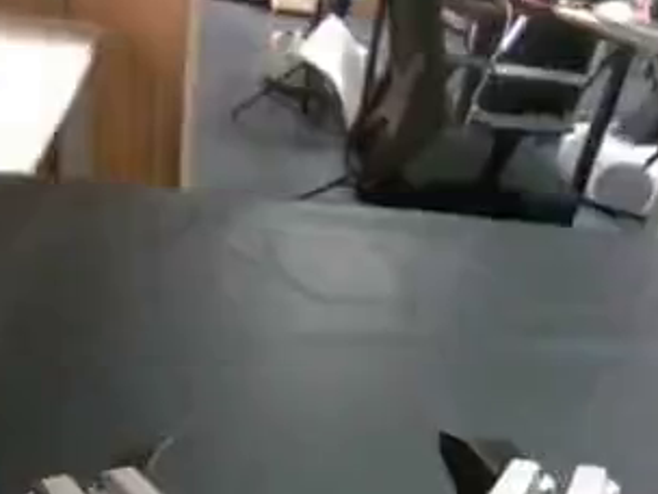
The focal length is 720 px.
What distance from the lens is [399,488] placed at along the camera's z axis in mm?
311

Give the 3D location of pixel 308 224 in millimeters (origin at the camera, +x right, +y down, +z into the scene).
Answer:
(-17, -16, 530)

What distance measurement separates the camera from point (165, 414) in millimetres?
328

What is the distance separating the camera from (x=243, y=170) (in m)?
2.864

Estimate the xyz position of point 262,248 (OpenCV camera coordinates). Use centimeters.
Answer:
(-4.6, 0.1, 48.5)

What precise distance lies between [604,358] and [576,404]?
56 millimetres

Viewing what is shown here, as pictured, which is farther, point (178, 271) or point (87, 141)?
point (87, 141)

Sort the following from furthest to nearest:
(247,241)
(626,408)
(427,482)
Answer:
(247,241) → (626,408) → (427,482)

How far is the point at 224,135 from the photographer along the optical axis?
3195 millimetres

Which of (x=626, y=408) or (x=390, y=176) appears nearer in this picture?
(x=626, y=408)

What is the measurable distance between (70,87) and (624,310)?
601 millimetres

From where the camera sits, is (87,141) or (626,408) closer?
(626,408)

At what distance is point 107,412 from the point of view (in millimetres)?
322

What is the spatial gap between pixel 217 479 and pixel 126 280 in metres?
0.166

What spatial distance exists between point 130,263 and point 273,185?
2.341 m

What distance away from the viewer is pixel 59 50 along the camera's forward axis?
0.895 m

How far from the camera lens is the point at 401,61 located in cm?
173.3

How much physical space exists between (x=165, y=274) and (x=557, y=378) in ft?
0.780

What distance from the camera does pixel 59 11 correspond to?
1.134 metres

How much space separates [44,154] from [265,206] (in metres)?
0.222

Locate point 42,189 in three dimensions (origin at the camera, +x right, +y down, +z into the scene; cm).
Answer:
(-21.2, -4.2, 51.4)

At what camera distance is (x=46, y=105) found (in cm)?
71.9

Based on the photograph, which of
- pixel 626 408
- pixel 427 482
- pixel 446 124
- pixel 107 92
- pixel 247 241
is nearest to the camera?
pixel 427 482
